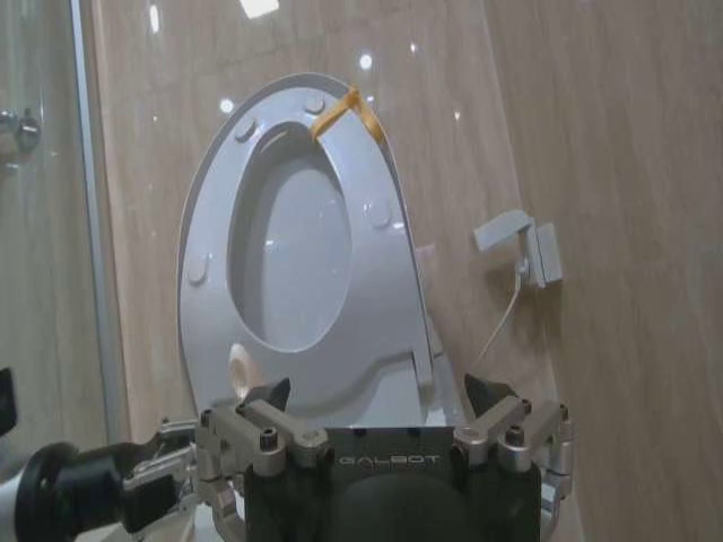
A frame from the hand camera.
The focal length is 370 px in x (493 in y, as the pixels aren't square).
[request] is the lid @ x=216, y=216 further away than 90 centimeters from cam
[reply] No
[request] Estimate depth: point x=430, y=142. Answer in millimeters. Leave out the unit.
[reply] 886
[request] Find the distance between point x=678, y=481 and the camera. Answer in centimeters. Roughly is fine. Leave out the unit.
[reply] 46
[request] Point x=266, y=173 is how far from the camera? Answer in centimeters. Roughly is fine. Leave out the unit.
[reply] 65
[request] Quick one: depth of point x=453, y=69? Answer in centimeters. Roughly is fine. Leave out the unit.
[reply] 90
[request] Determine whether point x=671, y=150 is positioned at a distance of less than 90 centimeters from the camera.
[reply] Yes
